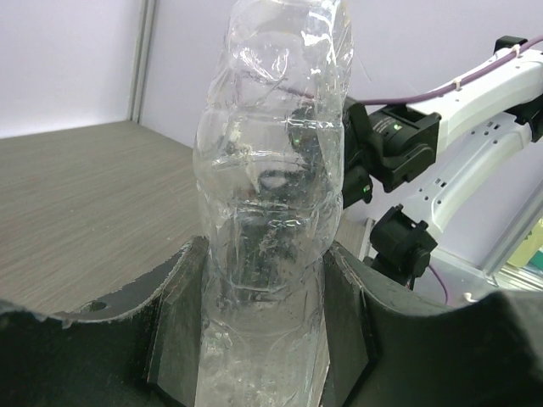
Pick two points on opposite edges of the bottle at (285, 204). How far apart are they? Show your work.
Physical span ~ 5.3 cm
Endpoints: (200, 198), (341, 208)
Span in pixels = sqrt((341 - 200)**2 + (208 - 198)**2) = 141 px
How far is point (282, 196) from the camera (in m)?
0.116
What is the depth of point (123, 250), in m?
0.463
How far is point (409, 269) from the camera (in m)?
0.482
